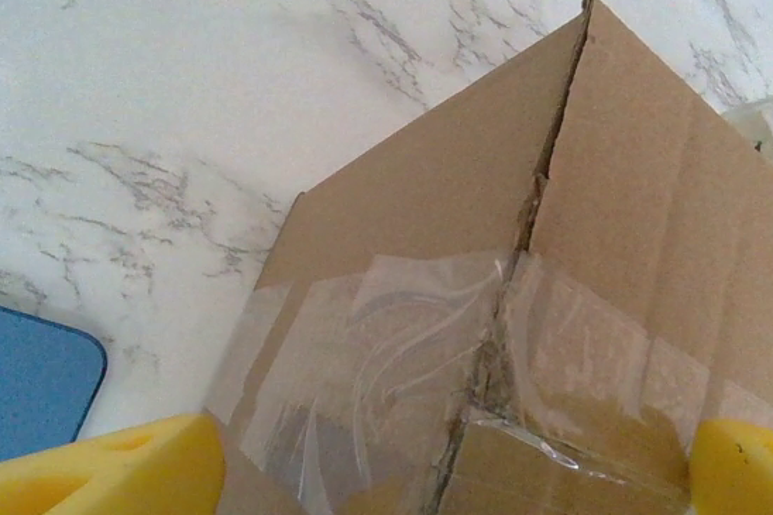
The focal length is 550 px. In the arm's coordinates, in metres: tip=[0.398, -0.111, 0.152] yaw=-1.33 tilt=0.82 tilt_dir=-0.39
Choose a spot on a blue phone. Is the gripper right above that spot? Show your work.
Blue phone: at (52, 366)
Going straight down, the gripper lands at: (453, 447)
Offset right in the image ≈ -0.068 m
Offset up in the image ≈ 0.007 m
Image right, in the arm's axes = (cos(yaw), sin(yaw)) = (cos(-1.33), sin(-1.33)) = (0.238, -0.971)
Image up, in the arm's axes = (-sin(yaw), cos(yaw)) = (0.971, 0.238)
Move = offset right × image right + offset up × image up = -0.068 × (0.238, -0.971) + 0.007 × (0.971, 0.238) = (-0.009, 0.068) m
New position = tip + move = (0.398, -0.111) + (-0.009, 0.068) = (0.389, -0.043) m
Length of the move = √((-0.009)² + 0.068²) = 0.069 m
Lined up (within 0.02 m)? 0.069 ≥ 0.02, so no
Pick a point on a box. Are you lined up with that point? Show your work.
Box: at (501, 316)
Going straight down, the gripper lands at: (453, 447)
Offset right in the image ≈ -0.009 m, after correcting for the viewing angle (in raw pixels, the point is right of the landing spot)
Offset up in the image ≈ 0.022 m
Image right, in the arm's axes = (cos(yaw), sin(yaw)) = (cos(-1.33), sin(-1.33)) = (0.238, -0.971)
Image up, in the arm's axes = (-sin(yaw), cos(yaw)) = (0.971, 0.238)
Move = offset right × image right + offset up × image up = -0.009 × (0.238, -0.971) + 0.022 × (0.971, 0.238) = (0.019, 0.014) m
New position = tip + move = (0.398, -0.111) + (0.019, 0.014) = (0.417, -0.097) m
Length of the move = √(0.019² + 0.014²) = 0.024 m
Lined up (within 0.02 m)? 0.024 ≥ 0.02, so no
